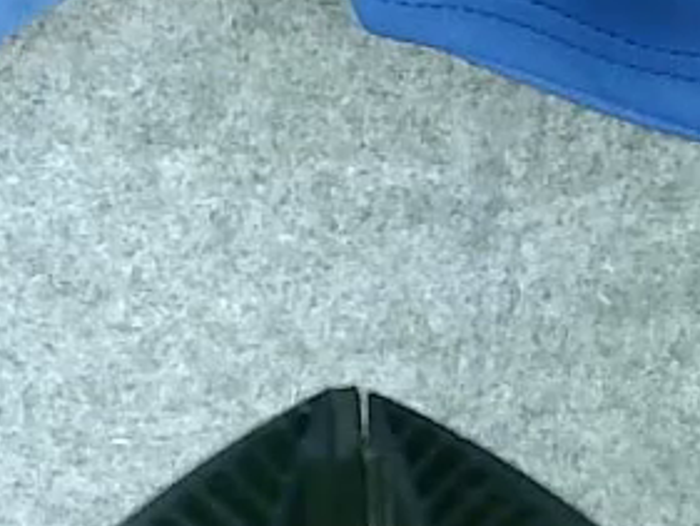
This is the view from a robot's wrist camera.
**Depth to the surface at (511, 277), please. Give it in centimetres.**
21.4 centimetres

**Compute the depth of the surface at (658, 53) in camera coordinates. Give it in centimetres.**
18.5 centimetres

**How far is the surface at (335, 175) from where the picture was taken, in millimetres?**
212 millimetres

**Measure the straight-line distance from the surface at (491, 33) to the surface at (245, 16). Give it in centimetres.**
4.6 centimetres

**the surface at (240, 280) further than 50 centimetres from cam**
no

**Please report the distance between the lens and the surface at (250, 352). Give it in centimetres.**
22.6 centimetres

